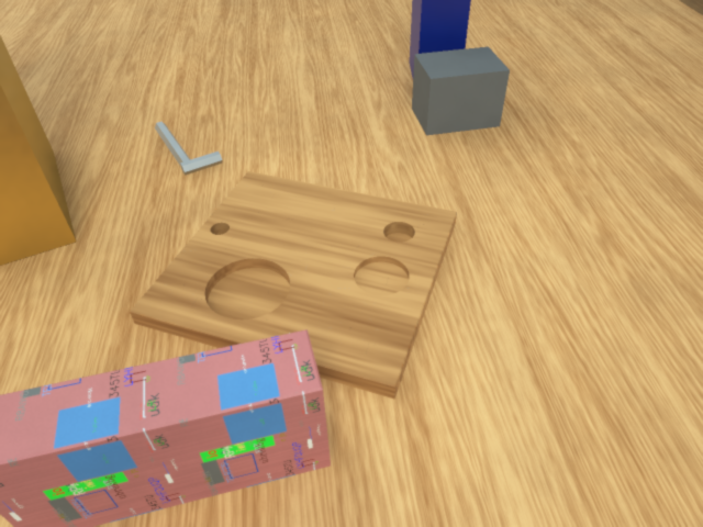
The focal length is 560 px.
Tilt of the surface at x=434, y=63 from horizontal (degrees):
0
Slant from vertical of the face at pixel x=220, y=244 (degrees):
90
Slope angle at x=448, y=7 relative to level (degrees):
90
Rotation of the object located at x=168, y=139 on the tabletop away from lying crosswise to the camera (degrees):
59
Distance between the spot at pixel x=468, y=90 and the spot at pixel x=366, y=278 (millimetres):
191
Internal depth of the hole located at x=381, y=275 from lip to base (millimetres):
5
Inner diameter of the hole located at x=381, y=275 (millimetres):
32
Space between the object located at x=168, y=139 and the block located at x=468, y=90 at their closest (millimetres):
161
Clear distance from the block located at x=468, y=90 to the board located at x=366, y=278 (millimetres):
101
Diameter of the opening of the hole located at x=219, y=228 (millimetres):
12
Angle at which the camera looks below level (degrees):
44
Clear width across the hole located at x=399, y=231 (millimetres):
20
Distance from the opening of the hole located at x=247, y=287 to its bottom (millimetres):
8
